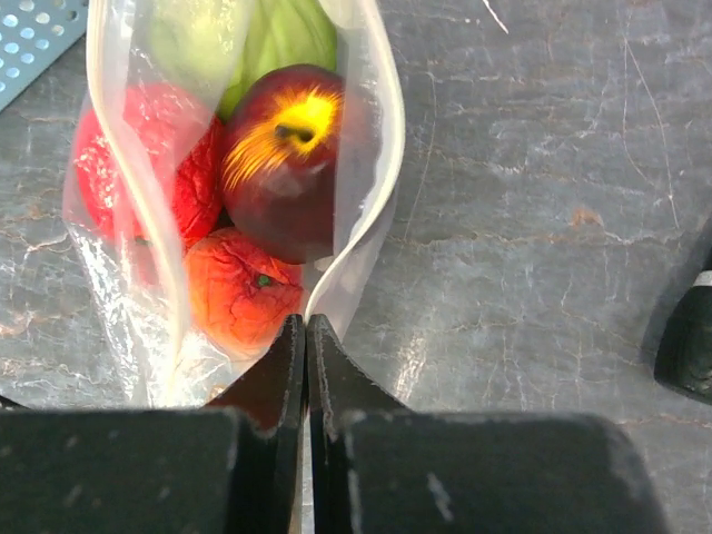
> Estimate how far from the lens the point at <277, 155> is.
Roughly 164 millimetres.
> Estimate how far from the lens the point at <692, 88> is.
Roughly 325 millimetres.
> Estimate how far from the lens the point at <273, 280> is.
Roughly 193 millimetres.
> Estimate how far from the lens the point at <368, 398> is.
Roughly 84 millimetres.
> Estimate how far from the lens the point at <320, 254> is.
Roughly 185 millimetres.
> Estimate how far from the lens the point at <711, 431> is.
Roughly 311 millimetres.
